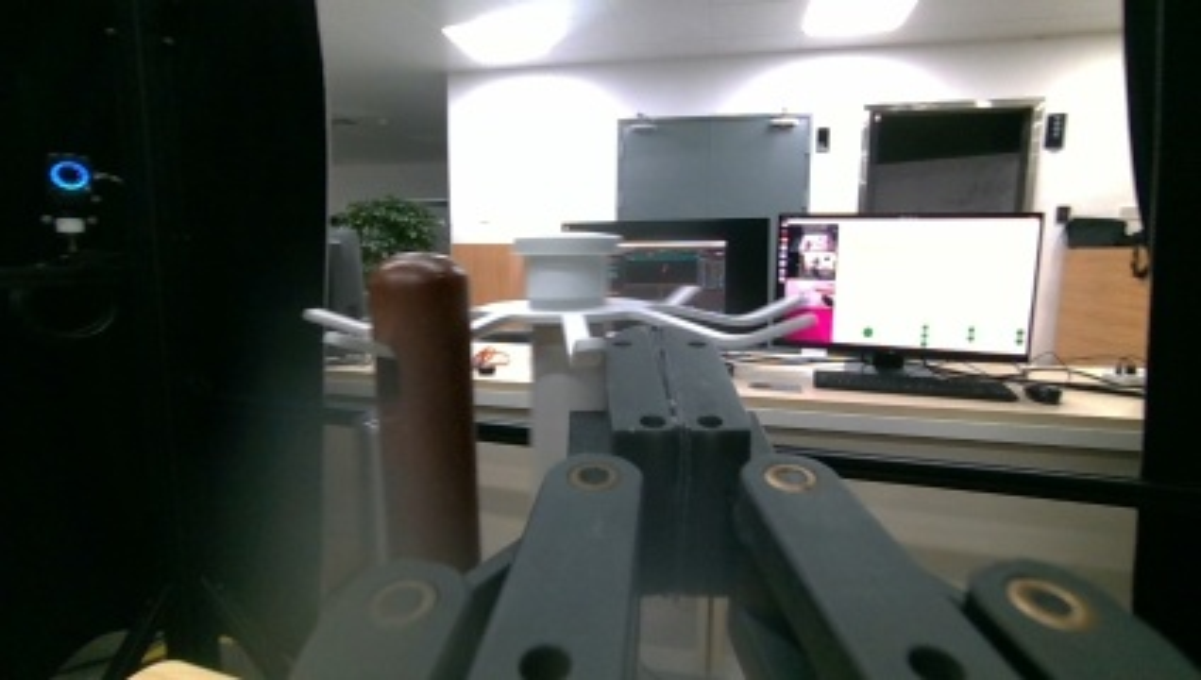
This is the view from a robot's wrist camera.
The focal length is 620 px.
**At which pixel can you see a lit monitor, and how far away, in m? Don't guess: give "missing" if it isn't shown.**
(x=904, y=284), 1.51 metres

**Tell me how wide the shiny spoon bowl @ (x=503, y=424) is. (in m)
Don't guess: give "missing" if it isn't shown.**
missing

